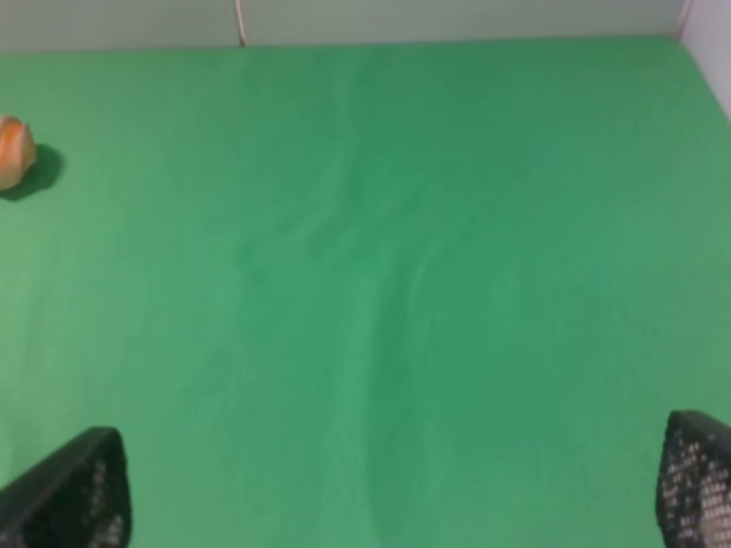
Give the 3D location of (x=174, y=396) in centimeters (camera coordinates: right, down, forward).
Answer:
(-11.2, 7.0, 40.5)

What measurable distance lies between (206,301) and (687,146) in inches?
15.51

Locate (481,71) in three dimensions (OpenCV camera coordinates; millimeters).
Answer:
(102, -183, 626)

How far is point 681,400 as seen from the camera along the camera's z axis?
40.5cm

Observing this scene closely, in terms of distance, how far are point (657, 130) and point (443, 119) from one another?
0.174 m

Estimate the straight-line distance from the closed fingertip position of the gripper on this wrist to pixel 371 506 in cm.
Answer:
26.0

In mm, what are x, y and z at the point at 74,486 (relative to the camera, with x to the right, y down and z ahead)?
(-45, 32, 107)

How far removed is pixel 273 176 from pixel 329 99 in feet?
0.348

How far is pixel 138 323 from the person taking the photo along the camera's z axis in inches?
17.23

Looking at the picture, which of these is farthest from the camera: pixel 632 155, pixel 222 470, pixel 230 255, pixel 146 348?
pixel 632 155

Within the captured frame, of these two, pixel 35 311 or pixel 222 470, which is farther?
pixel 35 311

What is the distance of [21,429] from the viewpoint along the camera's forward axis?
15.33 inches

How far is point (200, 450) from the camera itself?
38.3 centimetres

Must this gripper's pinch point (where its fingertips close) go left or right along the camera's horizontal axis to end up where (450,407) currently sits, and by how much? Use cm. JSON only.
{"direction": "right", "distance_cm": 4.6}

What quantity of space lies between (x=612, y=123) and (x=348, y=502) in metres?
0.388

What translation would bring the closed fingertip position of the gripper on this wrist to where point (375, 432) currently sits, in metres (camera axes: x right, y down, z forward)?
(0.002, 0.058, 0.271)

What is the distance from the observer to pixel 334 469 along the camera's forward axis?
14.81 inches

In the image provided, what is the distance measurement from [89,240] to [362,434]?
0.238 metres

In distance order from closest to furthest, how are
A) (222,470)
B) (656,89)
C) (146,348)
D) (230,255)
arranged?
(222,470), (146,348), (230,255), (656,89)

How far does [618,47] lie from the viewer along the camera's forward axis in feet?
2.153

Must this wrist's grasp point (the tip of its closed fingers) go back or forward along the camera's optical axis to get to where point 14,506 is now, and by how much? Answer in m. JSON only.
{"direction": "back", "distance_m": 0.024}

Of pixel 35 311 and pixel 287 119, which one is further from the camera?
pixel 287 119

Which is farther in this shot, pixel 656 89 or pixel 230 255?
pixel 656 89

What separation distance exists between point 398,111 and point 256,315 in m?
0.238

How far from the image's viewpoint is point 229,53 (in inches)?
25.02

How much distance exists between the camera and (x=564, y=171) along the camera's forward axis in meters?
0.538

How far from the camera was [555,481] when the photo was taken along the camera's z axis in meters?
0.373
